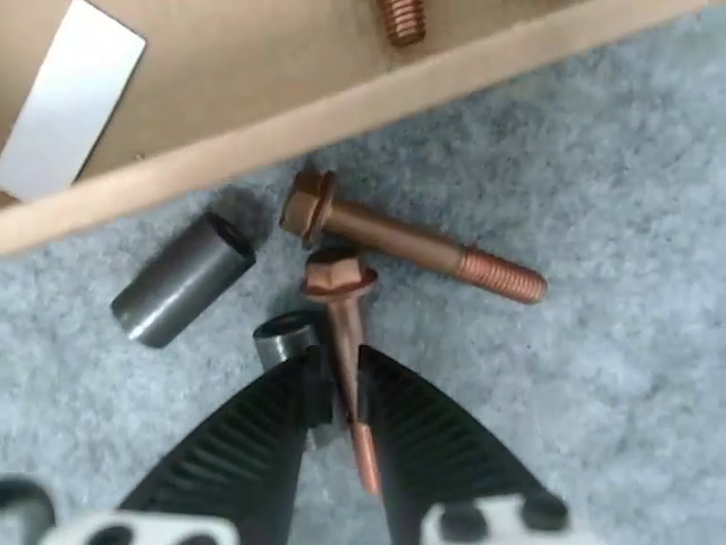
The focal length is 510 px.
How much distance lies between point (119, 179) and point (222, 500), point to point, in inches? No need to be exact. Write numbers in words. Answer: Two inches
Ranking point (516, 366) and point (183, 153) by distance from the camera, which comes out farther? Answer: Point (516, 366)
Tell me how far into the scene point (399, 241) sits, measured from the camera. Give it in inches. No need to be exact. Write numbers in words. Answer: Five inches
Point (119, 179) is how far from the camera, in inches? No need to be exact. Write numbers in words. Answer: Three inches
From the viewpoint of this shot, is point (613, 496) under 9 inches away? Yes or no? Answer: Yes
